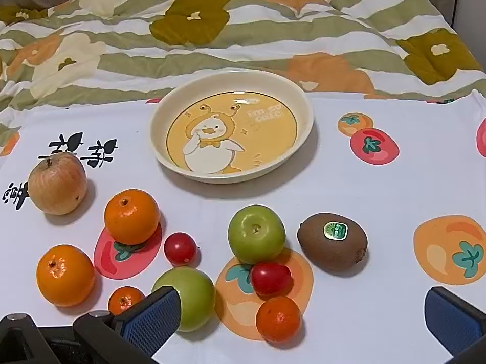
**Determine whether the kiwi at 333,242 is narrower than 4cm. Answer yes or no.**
No.

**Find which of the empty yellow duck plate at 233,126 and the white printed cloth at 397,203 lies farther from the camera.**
The empty yellow duck plate.

